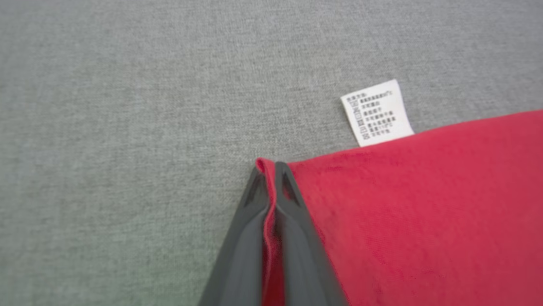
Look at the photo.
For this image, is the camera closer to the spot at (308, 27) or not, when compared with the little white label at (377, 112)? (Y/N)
N

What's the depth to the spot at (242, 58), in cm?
Approximately 12.4cm.

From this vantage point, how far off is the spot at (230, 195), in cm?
Around 9.6cm.

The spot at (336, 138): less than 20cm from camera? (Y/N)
Y

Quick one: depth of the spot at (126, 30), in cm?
I'd say 13.4cm.

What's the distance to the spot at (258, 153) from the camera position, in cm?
The spot at (258, 153) sits about 10.3cm away.

